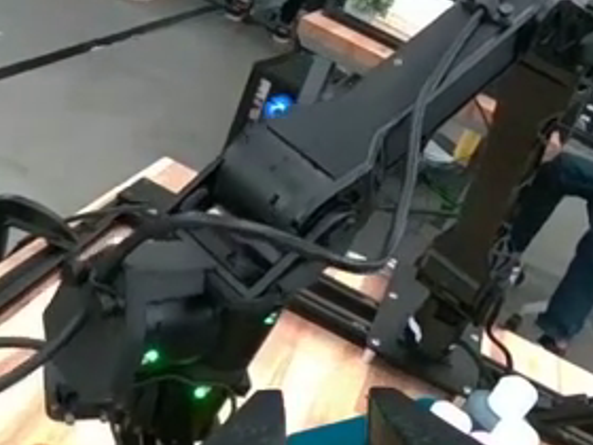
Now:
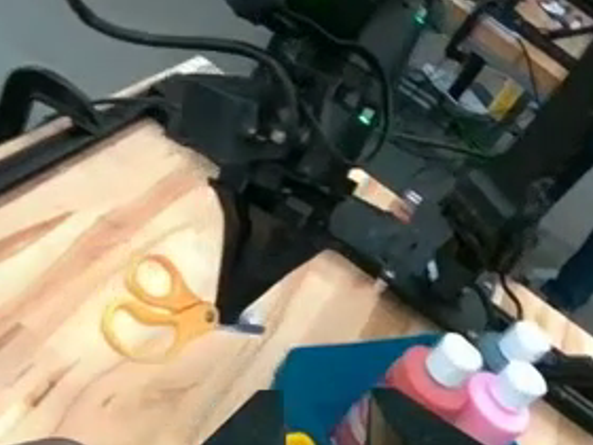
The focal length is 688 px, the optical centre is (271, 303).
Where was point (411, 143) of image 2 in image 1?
[382, 208]
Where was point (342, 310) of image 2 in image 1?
[335, 386]
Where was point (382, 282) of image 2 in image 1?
[369, 351]
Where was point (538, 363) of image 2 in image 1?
[533, 410]
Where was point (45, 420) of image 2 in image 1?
out of view
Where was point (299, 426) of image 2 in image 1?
out of view
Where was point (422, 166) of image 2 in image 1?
[398, 221]
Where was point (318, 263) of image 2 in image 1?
[305, 342]
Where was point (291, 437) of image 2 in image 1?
out of view
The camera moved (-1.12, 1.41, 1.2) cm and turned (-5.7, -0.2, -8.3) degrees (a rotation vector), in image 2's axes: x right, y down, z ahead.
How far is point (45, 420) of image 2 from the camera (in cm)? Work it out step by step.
Match in image 1: out of view, so can't triangulate
Depth by eye ≈ 45.1 cm
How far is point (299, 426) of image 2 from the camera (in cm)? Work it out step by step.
Match in image 1: out of view, so can't triangulate
Depth by eye ≈ 47.8 cm
